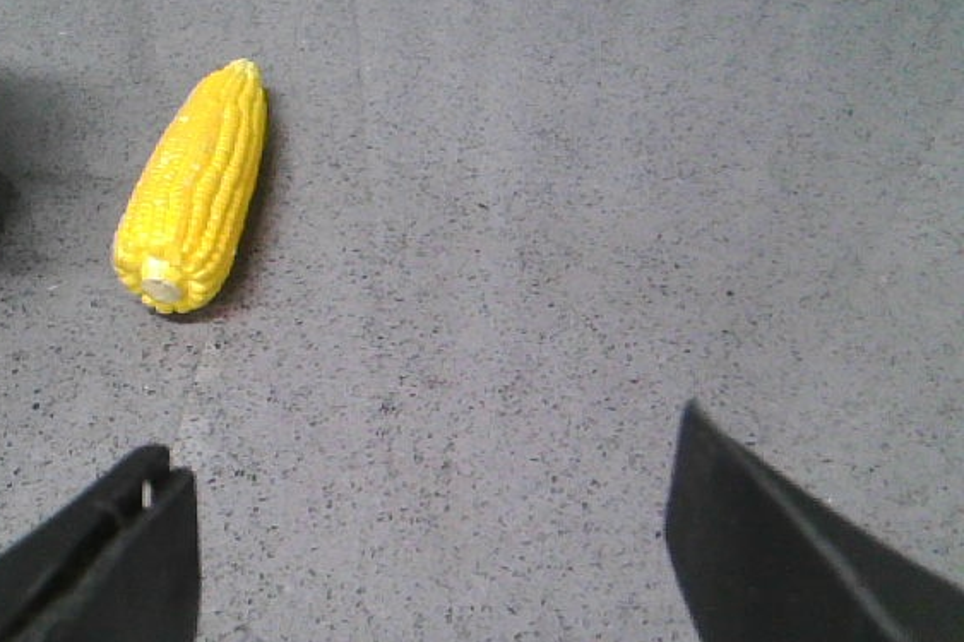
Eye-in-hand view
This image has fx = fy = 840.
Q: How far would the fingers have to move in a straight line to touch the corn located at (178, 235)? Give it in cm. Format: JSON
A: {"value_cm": 26.8}
